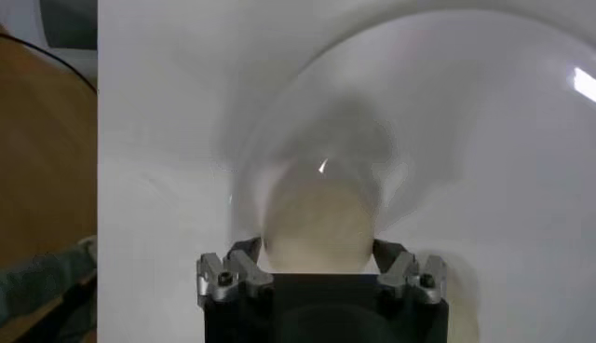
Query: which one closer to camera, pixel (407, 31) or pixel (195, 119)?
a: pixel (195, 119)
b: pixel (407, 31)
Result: b
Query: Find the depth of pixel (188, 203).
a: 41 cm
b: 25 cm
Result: b
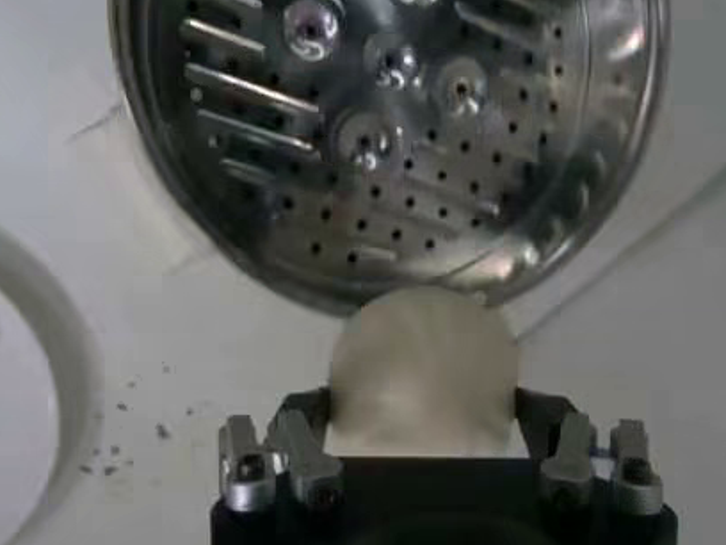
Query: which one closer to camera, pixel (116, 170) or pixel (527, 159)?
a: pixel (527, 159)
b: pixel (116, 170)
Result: a
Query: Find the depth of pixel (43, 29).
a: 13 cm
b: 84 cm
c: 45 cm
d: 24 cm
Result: c
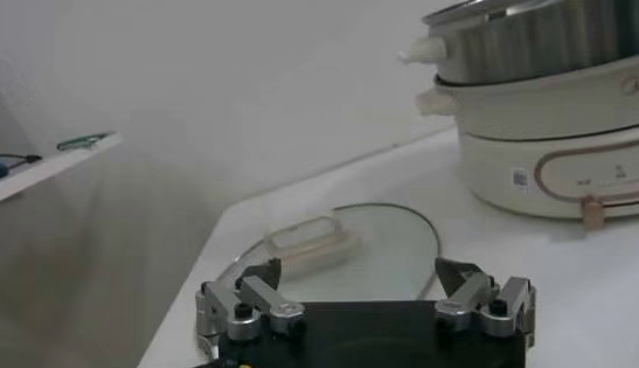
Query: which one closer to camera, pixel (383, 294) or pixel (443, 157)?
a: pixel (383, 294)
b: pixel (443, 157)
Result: a
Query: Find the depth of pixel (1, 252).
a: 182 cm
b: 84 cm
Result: b
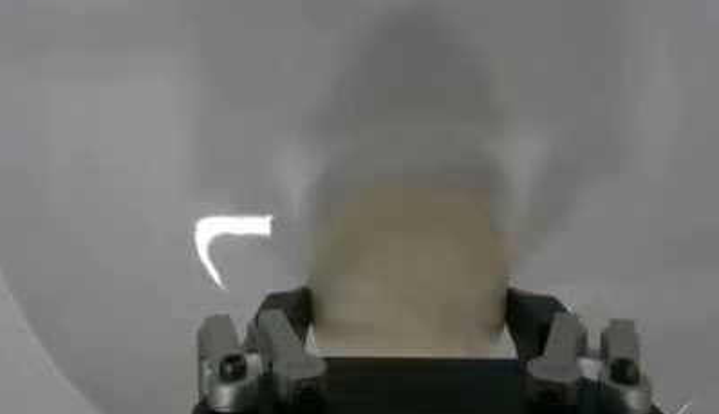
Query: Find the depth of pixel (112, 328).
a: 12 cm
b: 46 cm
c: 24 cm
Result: c
